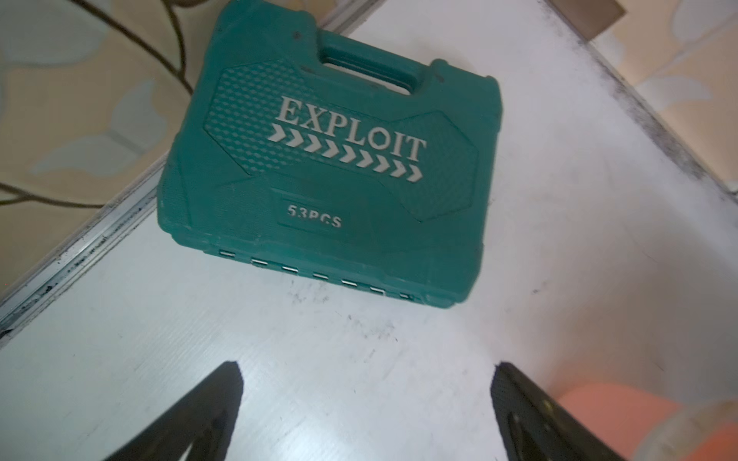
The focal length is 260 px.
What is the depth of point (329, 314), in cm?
23.3
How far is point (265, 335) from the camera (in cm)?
22.3
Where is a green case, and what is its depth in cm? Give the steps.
Location: (326, 176)
Edges: (186, 114), (488, 195)
Size in the image = √((488 − 186)² + (195 − 114)²) = 313 px
True size ≈ 23.4 cm
Depth = focal length × true size ÷ size in the image = 260 × 23.4 ÷ 313 = 19.4 cm
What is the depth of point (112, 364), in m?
0.204
